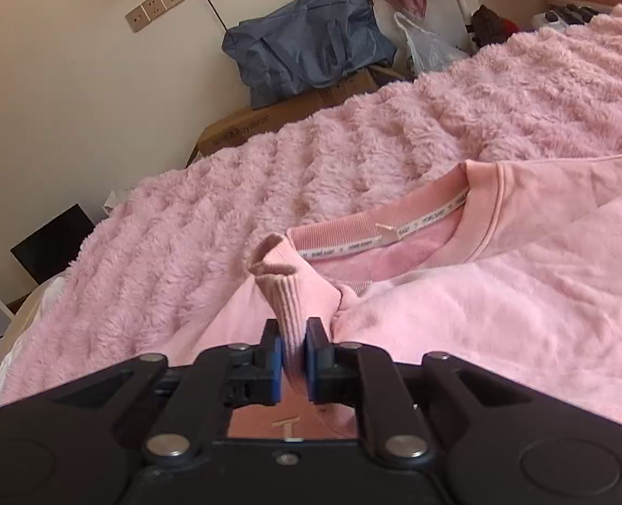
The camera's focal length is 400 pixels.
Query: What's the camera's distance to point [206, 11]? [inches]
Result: 51.0 in.
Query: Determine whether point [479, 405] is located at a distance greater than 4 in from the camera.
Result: No.
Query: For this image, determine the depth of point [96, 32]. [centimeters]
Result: 132.0 cm.
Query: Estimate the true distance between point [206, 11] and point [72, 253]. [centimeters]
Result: 138.2 cm.
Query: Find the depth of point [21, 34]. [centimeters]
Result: 127.1 cm.
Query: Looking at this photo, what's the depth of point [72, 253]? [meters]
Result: 1.841 m.
